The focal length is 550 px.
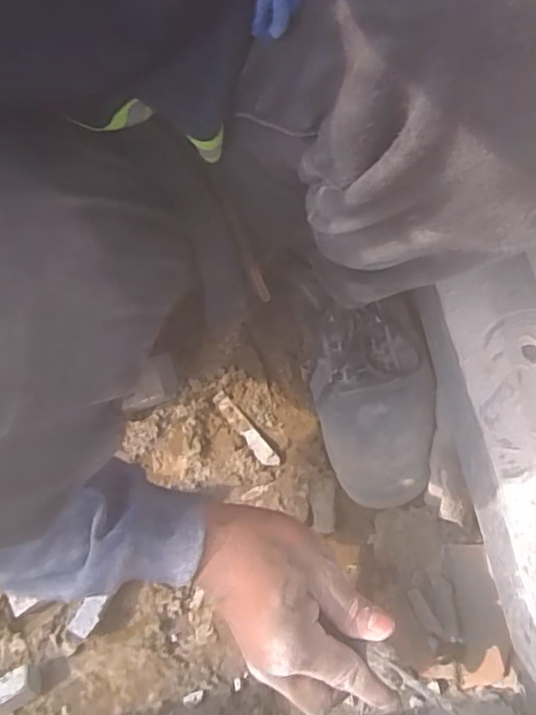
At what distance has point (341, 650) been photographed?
0.328 m

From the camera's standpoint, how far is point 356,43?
135mm

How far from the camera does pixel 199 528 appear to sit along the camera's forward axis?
1.083 feet

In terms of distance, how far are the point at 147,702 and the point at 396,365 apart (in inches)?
12.33

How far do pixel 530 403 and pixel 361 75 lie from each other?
26.6cm

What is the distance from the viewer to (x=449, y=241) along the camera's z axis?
0.649 feet

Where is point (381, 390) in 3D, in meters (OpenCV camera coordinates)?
(0.105, 0.023, 0.463)

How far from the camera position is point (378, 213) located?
0.192m

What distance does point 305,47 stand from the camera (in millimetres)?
159

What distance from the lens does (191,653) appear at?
0.455 m

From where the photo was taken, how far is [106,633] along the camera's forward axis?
0.475 m

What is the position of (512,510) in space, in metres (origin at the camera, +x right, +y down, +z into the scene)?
(0.145, 0.085, 0.304)

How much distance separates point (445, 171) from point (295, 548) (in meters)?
0.249

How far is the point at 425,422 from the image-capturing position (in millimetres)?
454

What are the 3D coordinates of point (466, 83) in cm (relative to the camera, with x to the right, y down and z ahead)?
(5.0, -6.8, 12.2)
